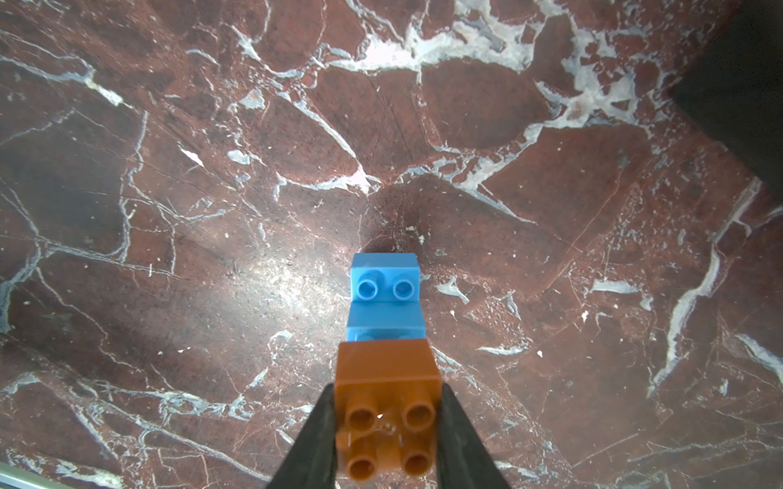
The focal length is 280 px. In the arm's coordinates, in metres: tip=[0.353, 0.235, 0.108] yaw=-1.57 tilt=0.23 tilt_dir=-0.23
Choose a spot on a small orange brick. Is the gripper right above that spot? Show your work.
Small orange brick: pixel (388, 382)
Where the gripper would land: (386, 396)
Error right in the image ≈ 0.000 m
Error up in the image ≈ 0.015 m
Image right, in the arm's axes = (cos(yaw), sin(yaw)) = (cos(-1.57), sin(-1.57)) = (0.001, -1.000)
Image up, in the arm's axes = (-sin(yaw), cos(yaw)) = (1.000, 0.001)
Move = error right × image right + error up × image up = 0.000 × (0.001, -1.000) + 0.015 × (1.000, 0.001) = (0.015, 0.000) m
Target = tip + move = (0.353, 0.235) + (0.015, 0.000) = (0.368, 0.235) m
Length of the move = √(0.015² + 0.000²) = 0.015 m
Lined up (within 0.02 m)? 0.015 < 0.02, so yes
